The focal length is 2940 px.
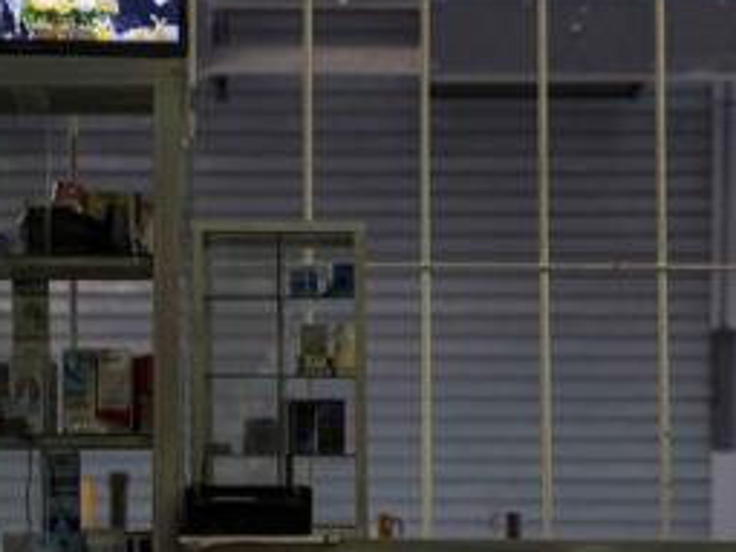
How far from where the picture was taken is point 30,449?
6092mm

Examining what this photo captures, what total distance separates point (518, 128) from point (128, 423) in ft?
26.1

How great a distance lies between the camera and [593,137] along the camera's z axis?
45.5ft

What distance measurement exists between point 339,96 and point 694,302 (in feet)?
6.27

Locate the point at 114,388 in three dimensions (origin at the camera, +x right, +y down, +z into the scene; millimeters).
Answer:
(-519, 230, 6020)

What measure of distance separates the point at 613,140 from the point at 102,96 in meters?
7.89

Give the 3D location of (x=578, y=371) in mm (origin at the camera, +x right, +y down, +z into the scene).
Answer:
(985, 445, 13751)

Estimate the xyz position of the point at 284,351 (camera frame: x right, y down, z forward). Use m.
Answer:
(-0.17, 0.15, 6.01)

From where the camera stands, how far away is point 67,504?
6.09 metres

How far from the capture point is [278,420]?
5995 mm

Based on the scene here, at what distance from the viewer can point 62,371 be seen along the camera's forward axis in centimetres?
608

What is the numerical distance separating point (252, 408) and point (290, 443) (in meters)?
0.11

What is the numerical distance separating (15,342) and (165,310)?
1.27 ft

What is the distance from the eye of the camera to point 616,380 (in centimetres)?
1375

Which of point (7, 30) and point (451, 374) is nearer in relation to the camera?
point (7, 30)

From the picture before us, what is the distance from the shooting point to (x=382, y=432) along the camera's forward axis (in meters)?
13.5

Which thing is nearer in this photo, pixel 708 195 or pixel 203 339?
pixel 203 339

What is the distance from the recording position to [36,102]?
20.4 ft

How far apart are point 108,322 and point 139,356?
7335mm

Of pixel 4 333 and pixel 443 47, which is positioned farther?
pixel 443 47

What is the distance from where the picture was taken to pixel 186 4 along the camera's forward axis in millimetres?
6032
